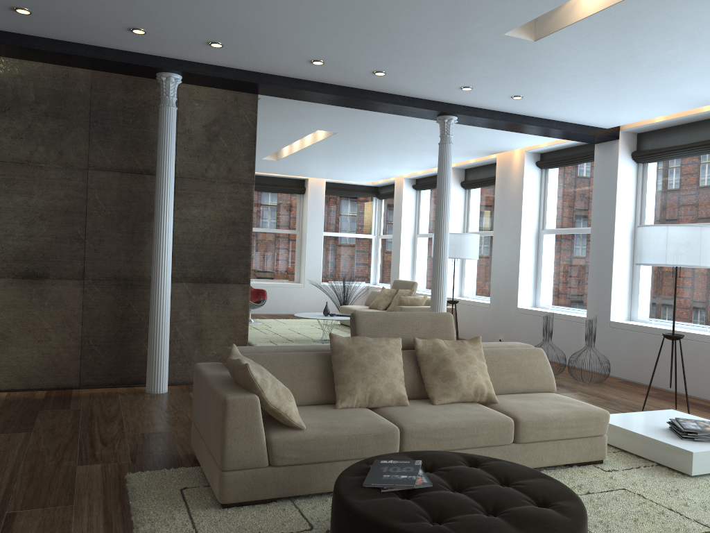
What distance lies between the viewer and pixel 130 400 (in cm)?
528

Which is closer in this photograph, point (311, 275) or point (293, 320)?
point (293, 320)

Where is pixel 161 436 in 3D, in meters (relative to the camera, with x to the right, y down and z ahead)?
(-1.36, 1.19, 4.30)

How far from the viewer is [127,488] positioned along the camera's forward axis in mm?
3355

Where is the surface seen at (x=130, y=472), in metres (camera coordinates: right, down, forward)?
(-1.29, 1.18, 3.53)

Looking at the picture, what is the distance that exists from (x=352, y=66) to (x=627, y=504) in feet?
13.1

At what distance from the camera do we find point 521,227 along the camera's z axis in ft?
30.0

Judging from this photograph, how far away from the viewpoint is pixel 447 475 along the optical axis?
276 cm

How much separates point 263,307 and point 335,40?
29.5 feet

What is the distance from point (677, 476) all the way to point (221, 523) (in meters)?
2.85

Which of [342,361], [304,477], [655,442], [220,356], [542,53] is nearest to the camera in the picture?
[304,477]

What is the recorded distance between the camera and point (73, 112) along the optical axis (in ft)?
18.1

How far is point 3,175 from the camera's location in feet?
17.5

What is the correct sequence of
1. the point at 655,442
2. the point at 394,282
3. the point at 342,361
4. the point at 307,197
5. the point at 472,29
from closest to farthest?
the point at 342,361 < the point at 655,442 < the point at 472,29 < the point at 394,282 < the point at 307,197

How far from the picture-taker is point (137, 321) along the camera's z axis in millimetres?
5791

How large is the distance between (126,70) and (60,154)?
3.13 ft

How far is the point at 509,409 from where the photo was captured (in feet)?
12.9

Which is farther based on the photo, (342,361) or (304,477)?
(342,361)

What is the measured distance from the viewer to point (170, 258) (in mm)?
5635

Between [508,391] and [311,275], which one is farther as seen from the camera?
[311,275]

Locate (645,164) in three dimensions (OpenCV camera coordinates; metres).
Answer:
(3.57, -1.25, 7.57)

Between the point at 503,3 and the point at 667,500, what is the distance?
317 cm

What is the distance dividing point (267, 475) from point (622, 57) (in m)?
4.15
